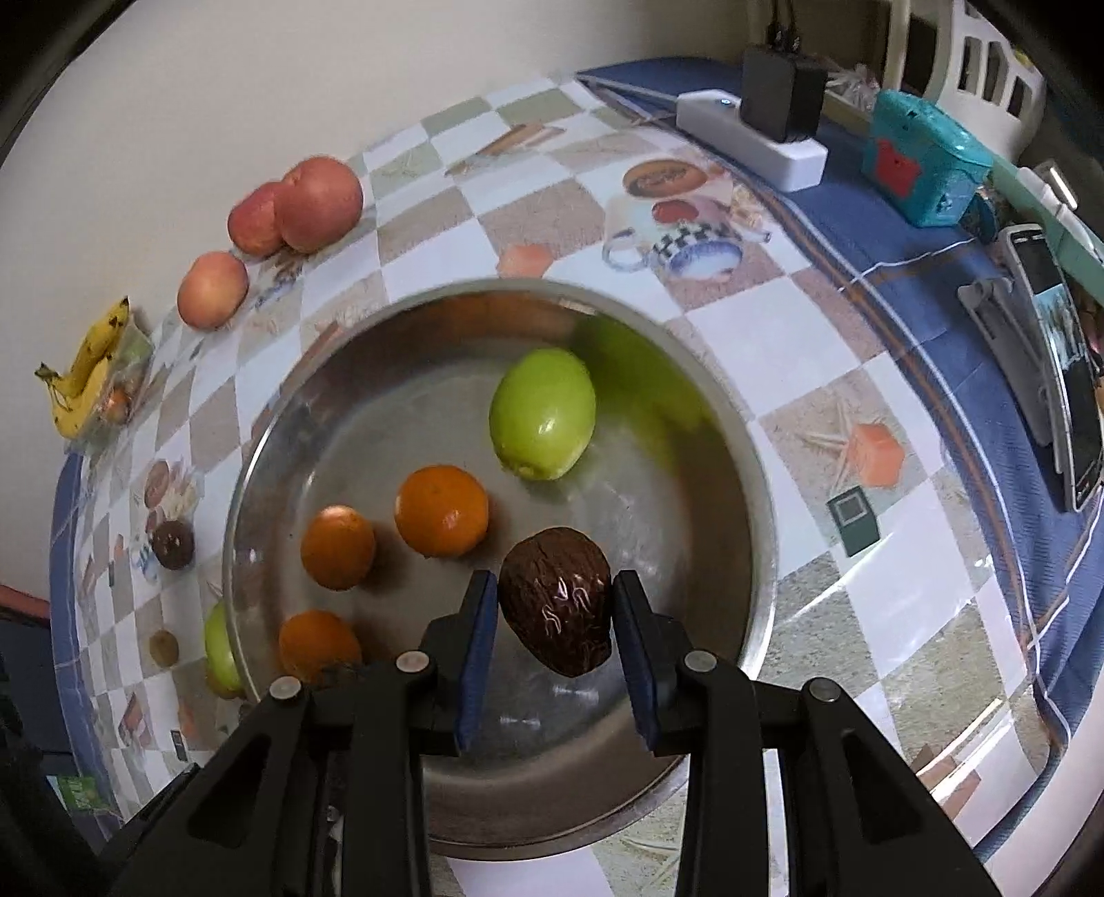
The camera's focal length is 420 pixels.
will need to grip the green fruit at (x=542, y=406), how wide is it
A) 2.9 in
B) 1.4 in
B
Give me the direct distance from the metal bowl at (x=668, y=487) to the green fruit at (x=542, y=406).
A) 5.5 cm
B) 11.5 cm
A
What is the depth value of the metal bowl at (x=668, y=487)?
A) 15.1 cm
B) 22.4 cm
A
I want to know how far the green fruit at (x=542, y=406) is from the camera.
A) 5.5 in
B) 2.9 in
A
